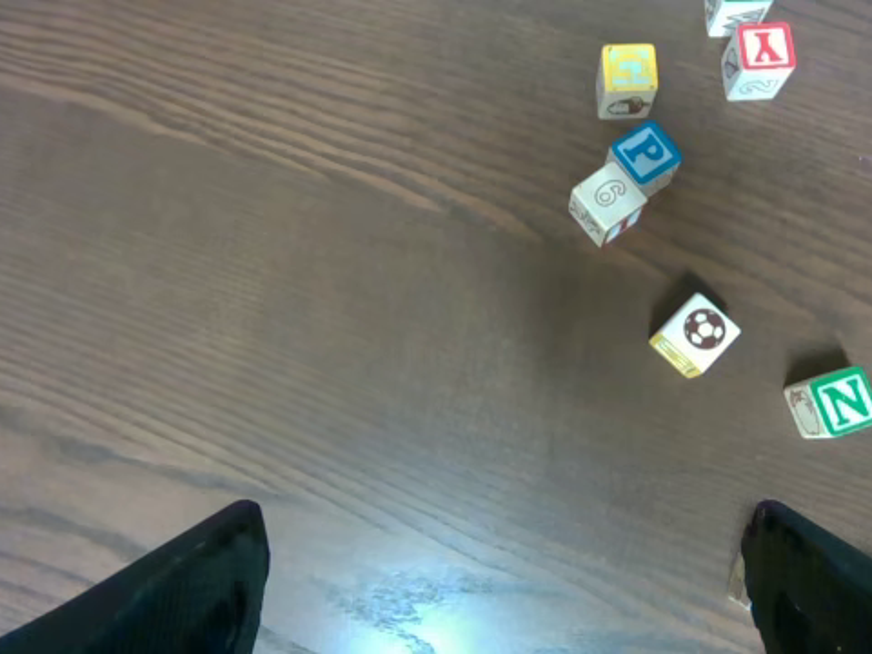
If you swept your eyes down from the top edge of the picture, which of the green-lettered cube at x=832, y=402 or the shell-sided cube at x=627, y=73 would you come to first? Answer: the shell-sided cube
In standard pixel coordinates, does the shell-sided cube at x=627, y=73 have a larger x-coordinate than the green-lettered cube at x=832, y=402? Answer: no
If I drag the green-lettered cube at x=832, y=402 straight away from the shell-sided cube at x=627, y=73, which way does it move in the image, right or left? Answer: right
